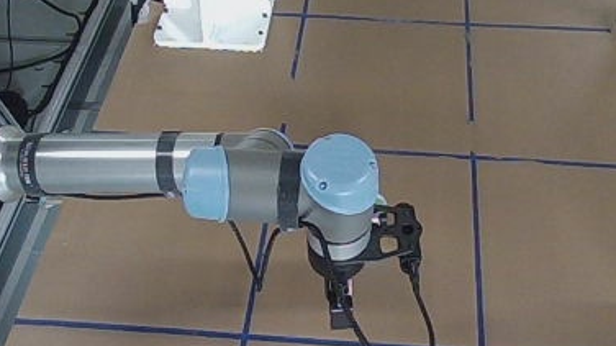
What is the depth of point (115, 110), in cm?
130.6
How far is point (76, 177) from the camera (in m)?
0.718
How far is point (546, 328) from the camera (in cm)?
103.2
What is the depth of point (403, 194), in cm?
118.9
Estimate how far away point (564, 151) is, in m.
1.252
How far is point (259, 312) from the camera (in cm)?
105.0
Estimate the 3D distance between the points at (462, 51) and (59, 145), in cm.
94.9
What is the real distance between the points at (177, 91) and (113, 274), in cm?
44.7
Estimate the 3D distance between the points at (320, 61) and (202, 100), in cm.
28.2
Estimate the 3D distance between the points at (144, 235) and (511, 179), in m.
0.720
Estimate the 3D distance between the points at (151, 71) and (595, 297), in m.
1.043
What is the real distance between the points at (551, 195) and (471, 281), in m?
0.252
